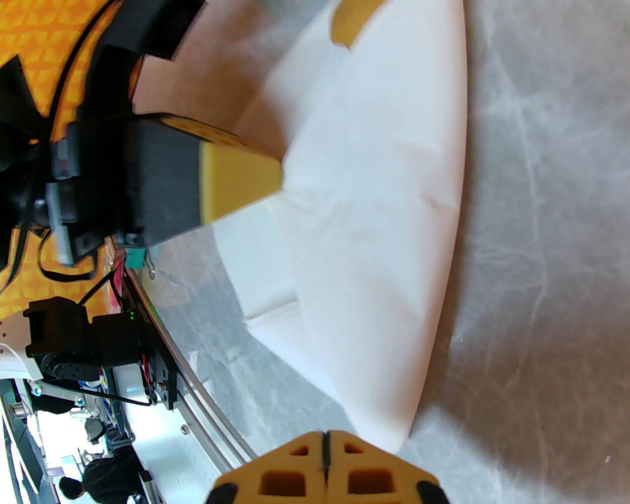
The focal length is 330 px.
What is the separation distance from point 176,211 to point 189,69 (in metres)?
0.203

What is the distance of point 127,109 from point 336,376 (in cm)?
17.0

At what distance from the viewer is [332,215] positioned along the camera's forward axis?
0.130 meters

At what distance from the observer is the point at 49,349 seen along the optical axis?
9.01 inches

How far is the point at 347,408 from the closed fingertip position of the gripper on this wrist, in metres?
0.039

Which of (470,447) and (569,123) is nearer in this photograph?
(569,123)

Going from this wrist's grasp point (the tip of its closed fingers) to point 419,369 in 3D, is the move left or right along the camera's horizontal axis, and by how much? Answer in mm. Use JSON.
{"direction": "right", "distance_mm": 32}

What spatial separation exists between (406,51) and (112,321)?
0.365 meters

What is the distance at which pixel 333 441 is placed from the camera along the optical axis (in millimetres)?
80

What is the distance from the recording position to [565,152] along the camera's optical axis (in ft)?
0.229

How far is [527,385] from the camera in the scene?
8.2 centimetres

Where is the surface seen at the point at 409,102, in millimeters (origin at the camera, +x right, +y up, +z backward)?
(31, 56, -98)

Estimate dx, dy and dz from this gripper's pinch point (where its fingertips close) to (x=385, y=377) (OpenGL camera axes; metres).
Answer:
(0.022, 0.010, -0.025)

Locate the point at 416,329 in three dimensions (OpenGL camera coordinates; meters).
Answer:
(0.033, -0.020, -0.106)

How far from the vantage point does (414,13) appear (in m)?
0.086

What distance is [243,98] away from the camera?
178 millimetres

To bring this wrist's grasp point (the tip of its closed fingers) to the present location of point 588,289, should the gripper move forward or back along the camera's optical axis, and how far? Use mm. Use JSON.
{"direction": "back", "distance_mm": 21}

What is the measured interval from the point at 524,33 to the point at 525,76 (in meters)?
0.018

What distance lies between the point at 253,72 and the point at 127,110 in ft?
0.258

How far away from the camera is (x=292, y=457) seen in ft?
0.235

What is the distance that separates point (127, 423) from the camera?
614 millimetres

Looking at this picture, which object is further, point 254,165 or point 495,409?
point 254,165

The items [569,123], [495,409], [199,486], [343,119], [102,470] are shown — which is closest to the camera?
[569,123]

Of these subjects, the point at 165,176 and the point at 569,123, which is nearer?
the point at 569,123

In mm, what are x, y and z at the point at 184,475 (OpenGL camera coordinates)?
(-173, -265, -334)

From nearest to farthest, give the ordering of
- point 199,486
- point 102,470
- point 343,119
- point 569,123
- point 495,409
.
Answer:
point 569,123 < point 495,409 < point 343,119 < point 199,486 < point 102,470

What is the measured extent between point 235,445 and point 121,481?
2253mm
